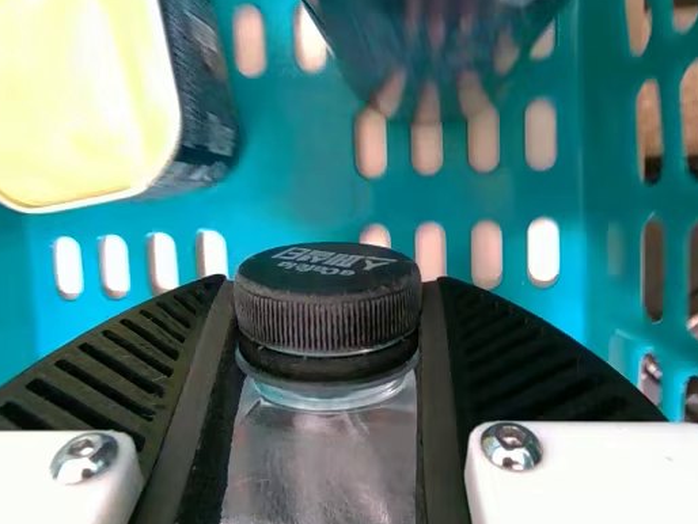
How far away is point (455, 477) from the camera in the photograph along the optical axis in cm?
7.1

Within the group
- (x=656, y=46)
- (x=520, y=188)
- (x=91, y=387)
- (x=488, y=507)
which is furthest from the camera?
(x=520, y=188)

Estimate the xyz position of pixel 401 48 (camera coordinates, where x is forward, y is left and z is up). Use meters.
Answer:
(0.083, -0.008, 0.034)

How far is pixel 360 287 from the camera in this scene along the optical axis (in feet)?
0.337

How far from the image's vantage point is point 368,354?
103 mm

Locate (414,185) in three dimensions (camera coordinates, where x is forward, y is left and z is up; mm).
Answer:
(170, -21, 25)

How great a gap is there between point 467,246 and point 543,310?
0.032 meters

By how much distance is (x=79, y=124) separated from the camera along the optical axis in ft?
0.423

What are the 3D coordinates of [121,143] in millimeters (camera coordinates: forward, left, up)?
(128, 55, 29)

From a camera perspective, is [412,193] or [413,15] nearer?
[413,15]

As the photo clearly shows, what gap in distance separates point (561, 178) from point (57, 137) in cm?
14.2

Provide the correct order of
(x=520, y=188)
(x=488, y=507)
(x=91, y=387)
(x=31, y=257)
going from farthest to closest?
(x=31, y=257) → (x=520, y=188) → (x=91, y=387) → (x=488, y=507)

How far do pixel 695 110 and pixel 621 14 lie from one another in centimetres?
4.2

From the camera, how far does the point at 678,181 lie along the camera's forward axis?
118mm

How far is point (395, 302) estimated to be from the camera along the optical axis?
0.104 metres

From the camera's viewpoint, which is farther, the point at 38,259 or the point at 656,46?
the point at 38,259

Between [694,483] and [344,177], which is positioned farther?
[344,177]

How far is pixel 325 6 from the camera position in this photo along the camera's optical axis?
3.04 inches

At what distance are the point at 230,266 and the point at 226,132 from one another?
0.154 feet

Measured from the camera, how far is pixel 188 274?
0.184m

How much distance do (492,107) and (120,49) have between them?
4.19 inches

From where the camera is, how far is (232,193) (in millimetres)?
178

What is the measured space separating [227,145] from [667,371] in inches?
5.26
